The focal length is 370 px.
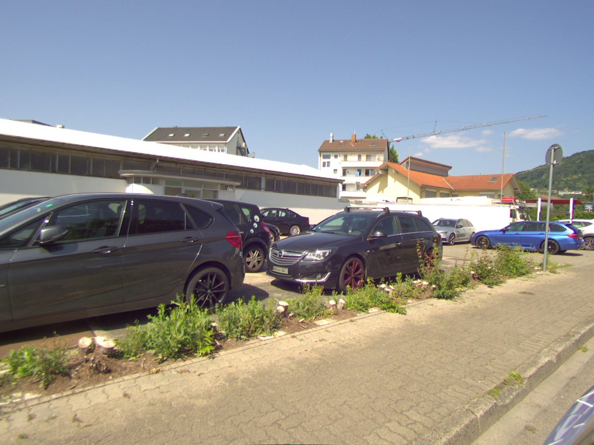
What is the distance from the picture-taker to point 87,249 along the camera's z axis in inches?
156

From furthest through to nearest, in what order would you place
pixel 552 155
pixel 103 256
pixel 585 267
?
pixel 585 267 → pixel 552 155 → pixel 103 256

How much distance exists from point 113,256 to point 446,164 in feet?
192

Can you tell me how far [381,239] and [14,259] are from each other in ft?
18.7

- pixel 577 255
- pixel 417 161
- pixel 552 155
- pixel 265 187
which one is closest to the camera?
pixel 552 155

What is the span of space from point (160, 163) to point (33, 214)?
14.8 m

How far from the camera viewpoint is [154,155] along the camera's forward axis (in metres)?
17.0

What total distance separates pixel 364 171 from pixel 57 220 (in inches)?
2702

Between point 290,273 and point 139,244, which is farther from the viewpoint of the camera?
point 290,273

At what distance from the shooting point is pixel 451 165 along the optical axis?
57725mm

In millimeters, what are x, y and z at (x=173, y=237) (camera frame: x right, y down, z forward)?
(-1562, 188, 4665)

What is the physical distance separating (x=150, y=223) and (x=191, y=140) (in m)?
76.0

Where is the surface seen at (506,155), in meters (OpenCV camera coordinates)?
(12.51, -3.88, 22.15)

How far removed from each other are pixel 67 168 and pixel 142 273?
13598 millimetres

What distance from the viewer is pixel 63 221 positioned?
4.04 metres

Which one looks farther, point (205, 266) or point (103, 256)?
point (205, 266)

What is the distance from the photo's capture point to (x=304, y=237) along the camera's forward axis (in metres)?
6.86

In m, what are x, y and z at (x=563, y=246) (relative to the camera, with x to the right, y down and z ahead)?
(11.36, 0.98, 15.85)

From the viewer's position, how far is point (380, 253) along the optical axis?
7.09 metres

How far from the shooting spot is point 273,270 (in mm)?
6721

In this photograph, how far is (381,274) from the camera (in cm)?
716

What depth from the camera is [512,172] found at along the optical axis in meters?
49.0

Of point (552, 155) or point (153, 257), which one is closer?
point (153, 257)
